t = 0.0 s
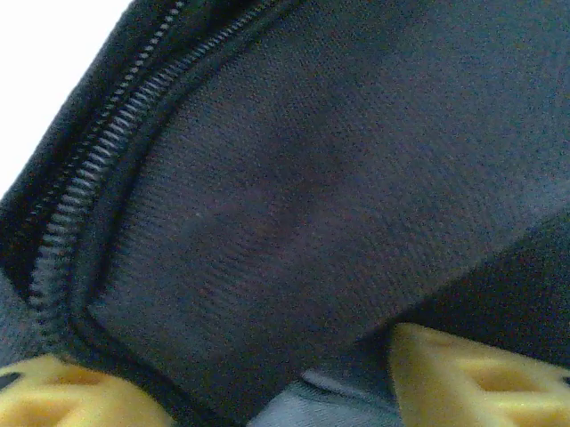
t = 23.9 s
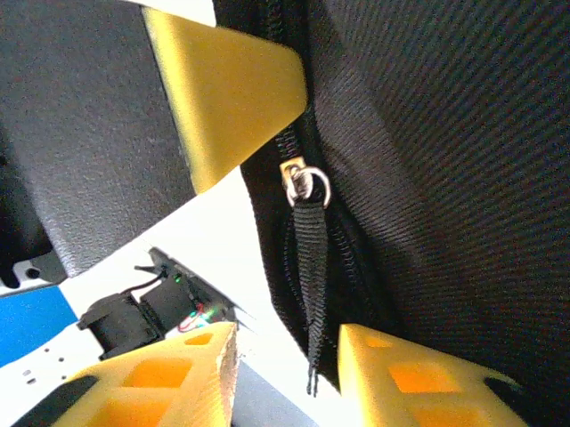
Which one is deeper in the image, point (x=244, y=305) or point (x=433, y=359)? My answer is point (x=244, y=305).
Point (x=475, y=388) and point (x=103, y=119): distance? Just about 8.2 centimetres.
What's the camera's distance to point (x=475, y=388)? The depth is 6.0 centimetres.
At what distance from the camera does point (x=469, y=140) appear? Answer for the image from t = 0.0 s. I'd say 6.4 centimetres.
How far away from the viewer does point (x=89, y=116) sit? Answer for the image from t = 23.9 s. That's 6.4 centimetres.
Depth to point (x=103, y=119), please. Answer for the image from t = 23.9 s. Depth: 6.4 centimetres.
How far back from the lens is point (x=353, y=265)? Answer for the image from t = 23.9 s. Depth: 9.8 centimetres.
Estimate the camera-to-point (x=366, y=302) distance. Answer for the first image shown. About 6.4 centimetres.
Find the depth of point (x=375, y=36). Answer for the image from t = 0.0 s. Its depth is about 7.0 centimetres.
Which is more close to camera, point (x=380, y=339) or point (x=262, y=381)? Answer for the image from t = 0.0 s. Point (x=262, y=381) is nearer.
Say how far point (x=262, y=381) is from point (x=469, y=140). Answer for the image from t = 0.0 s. They're about 6.0 centimetres apart.
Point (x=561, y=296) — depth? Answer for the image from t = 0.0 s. Around 8.6 centimetres.
